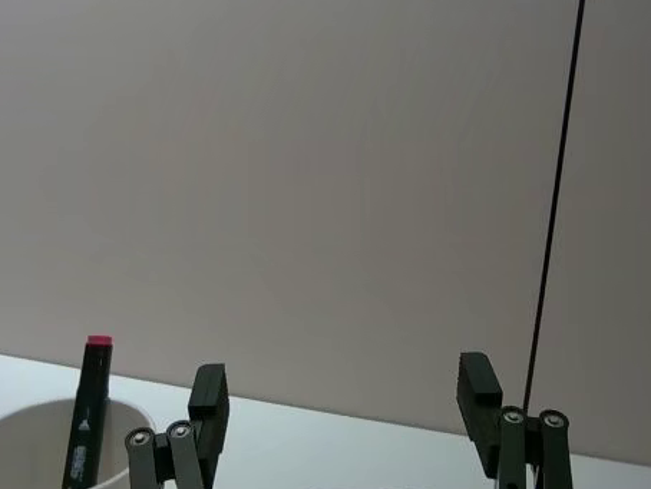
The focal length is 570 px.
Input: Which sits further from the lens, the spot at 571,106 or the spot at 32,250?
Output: The spot at 32,250
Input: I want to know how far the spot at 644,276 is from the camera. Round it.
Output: 44 centimeters
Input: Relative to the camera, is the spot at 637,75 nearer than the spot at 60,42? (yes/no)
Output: Yes
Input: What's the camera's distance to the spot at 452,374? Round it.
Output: 49 centimeters
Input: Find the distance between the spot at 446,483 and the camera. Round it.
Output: 44 centimeters
